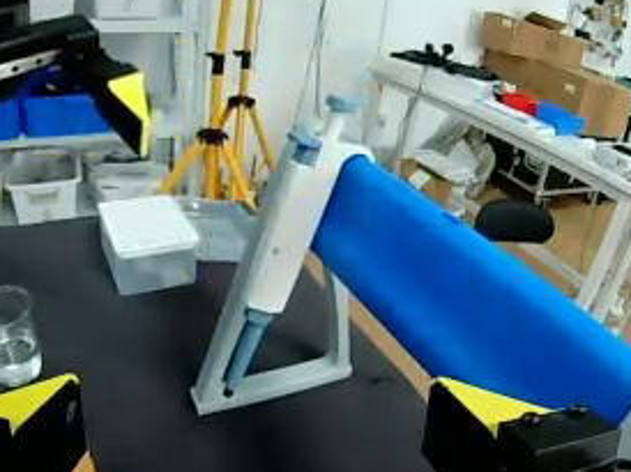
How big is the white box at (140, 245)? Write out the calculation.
Physical span ≈ 11.4 cm
Edge pixels: (103, 251), (197, 237)
Span in pixels = √((197 − 103)² + (251 − 237)²) = 95 px
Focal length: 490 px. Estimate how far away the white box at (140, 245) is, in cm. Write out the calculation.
Distance from the camera = focal length × physical span ÷ span in pixels = 490 × 11.4 ÷ 95 = 58.8 cm
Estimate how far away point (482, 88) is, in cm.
196.2
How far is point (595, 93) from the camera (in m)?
2.468
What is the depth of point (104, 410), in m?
0.411
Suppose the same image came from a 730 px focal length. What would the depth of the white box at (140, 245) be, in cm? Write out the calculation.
Distance from the camera = focal length × physical span ÷ span in pixels = 730 × 11.4 ÷ 95 = 87.6 cm
